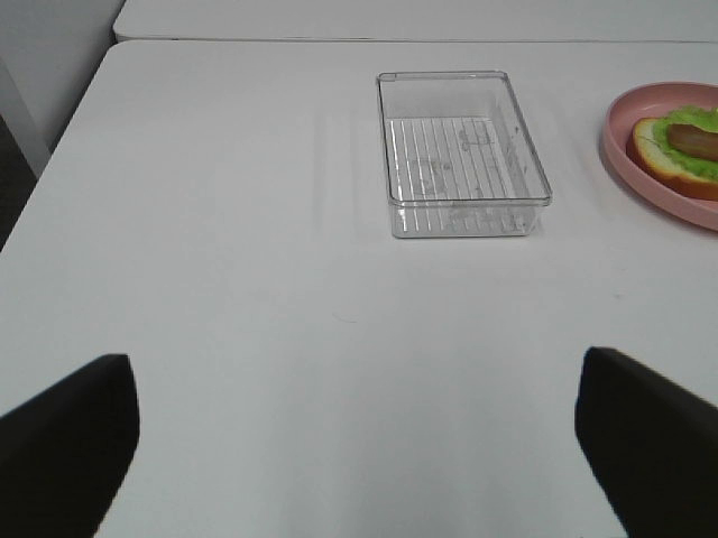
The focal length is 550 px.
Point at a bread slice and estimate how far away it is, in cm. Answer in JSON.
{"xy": [644, 151], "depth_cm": 52.3}
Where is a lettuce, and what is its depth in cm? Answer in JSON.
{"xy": [689, 114], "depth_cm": 54.6}
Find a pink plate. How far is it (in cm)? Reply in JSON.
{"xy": [654, 100], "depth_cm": 59.0}
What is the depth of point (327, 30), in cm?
70.7
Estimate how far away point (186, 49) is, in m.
0.672
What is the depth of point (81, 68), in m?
0.640
